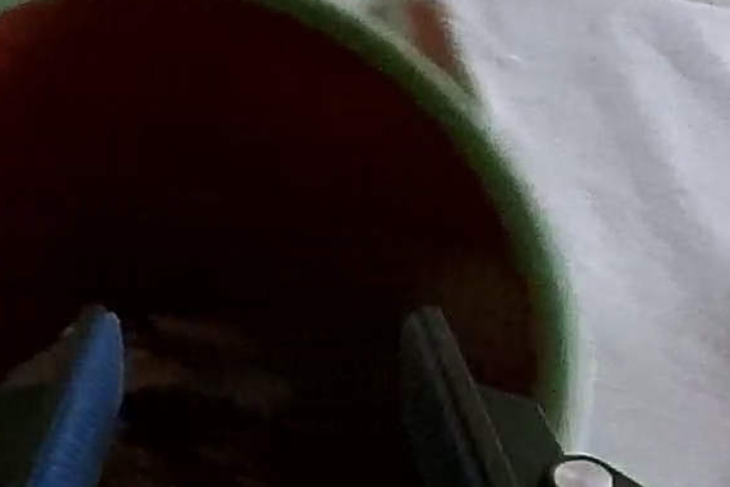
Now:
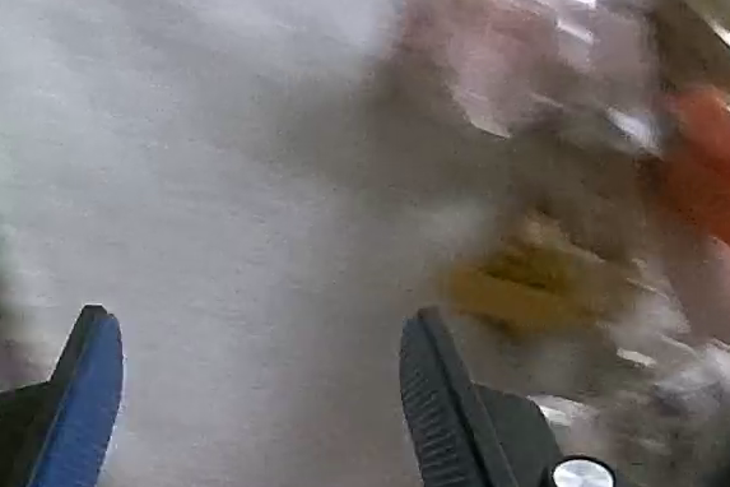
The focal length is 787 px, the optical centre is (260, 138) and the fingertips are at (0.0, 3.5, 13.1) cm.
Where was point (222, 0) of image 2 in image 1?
[706, 208]
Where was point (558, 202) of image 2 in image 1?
out of view
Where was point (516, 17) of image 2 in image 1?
out of view
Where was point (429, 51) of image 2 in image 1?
out of view
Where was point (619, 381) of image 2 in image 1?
out of view
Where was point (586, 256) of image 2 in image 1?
out of view
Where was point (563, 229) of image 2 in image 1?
out of view
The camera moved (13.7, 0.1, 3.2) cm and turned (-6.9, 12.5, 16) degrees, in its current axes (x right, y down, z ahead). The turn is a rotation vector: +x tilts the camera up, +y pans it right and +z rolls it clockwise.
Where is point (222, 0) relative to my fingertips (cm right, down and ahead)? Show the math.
In image 1: (706, 208)
Lens distortion: too large to triangulate
Depth ~ 30.5 cm
Right of the camera = (x - centre x) * depth / focal length = (222 - 260) * 30.5 / 787 = -1.5 cm
Down from the camera = (y - centre y) * depth / focal length = (0 - 138) * 30.5 / 787 = -5.3 cm
From the fingertips = (right, down, depth) - fingertips = (-1.5, -5.3, 30.5) - (0.0, 3.5, 13.1) = (-1.5, -8.8, 17.4) cm
Between the fingers? no
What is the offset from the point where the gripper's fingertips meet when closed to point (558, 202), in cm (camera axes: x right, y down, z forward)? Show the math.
In image 1: out of view, so can't triangulate
Depth ~ 23.2 cm
Right of the camera ~ 9.3 cm
Down from the camera ~ 2.0 cm
From the fingertips = (right, down, depth) - fingertips = (9.3, 2.0, 23.2) - (0.0, 3.5, 13.1) = (9.3, -1.5, 10.1) cm
Between the fingers? no
